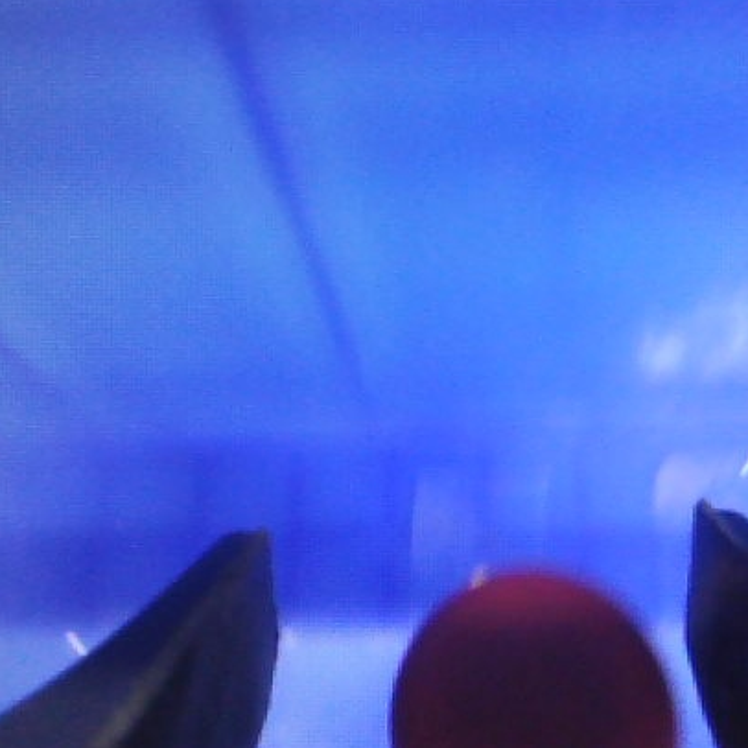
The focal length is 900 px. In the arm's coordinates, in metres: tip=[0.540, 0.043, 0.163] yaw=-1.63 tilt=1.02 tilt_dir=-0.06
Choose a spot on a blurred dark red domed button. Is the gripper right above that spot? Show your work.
Blurred dark red domed button: at (537, 689)
Going straight down, the gripper lands at: (486, 629)
Offset right in the image ≈ 0.006 m
Offset up in the image ≈ -0.008 m
Image right, in the arm's axes = (cos(yaw), sin(yaw)) = (cos(-1.63), sin(-1.63)) = (-0.059, -0.998)
Image up, in the arm's axes = (-sin(yaw), cos(yaw)) = (0.998, -0.059)
Move = offset right * image right + offset up * image up = 0.006 * (-0.059, -0.998) + (-0.008) * (0.998, -0.059) = (-0.008, -0.006) m
Goal = tip + move = (0.540, 0.043) + (-0.008, -0.006) = (0.532, 0.037) m
Distance to move = sqrt((-0.008)^2 + (-0.006)^2) = 0.010 m
Lined up (within 0.02 m)? 0.010 < 0.02, so yes
